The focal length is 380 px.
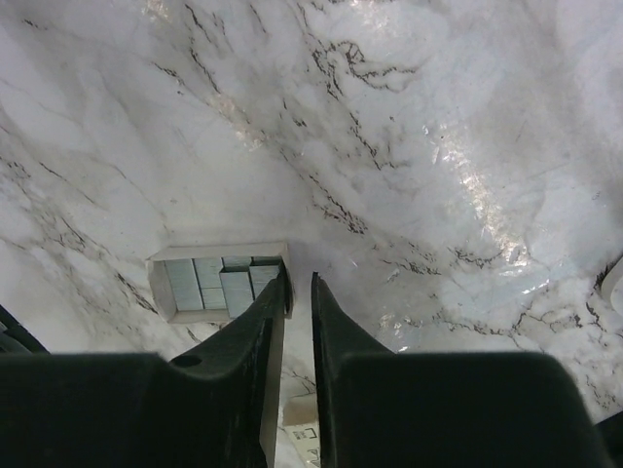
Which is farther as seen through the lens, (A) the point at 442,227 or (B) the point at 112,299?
(B) the point at 112,299

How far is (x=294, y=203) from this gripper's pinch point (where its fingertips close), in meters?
0.03

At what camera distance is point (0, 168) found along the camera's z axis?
0.16 m

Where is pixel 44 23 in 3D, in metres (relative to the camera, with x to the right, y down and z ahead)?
(-0.097, -0.076, 0.136)

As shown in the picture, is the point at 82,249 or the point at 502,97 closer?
the point at 502,97

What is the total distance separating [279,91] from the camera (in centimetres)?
13.6

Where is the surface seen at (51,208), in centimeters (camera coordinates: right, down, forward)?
(-11.4, -1.2, 16.4)

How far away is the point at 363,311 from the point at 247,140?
0.282 feet

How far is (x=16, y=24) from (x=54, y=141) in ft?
0.14

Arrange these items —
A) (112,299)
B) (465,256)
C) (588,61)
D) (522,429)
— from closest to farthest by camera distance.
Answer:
1. (522,429)
2. (588,61)
3. (465,256)
4. (112,299)

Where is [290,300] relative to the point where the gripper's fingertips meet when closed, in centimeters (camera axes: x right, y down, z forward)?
(-0.4, 0.8, 1.5)

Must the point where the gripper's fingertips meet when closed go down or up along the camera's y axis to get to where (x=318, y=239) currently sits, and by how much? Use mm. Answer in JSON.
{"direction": "up", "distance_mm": 18}

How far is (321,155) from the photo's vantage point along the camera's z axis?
14.3 centimetres

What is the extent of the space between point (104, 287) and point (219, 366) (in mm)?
135

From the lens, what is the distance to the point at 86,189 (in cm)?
15.9

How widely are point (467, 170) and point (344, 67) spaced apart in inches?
2.27

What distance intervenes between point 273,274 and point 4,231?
0.411 feet

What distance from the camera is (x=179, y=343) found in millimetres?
185

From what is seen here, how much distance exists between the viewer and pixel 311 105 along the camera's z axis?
0.14 metres

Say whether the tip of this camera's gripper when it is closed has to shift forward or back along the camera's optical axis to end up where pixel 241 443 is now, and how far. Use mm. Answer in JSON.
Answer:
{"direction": "back", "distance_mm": 84}

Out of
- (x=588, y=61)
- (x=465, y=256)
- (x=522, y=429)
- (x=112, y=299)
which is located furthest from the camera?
(x=112, y=299)

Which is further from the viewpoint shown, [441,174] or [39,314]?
[39,314]

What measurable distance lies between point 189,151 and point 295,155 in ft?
0.14

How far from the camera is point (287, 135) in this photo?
14.2 centimetres

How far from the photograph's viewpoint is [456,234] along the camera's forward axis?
0.15 m

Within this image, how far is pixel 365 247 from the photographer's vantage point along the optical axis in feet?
0.51

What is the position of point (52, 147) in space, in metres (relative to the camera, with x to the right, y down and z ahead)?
(-0.106, -0.036, 0.153)
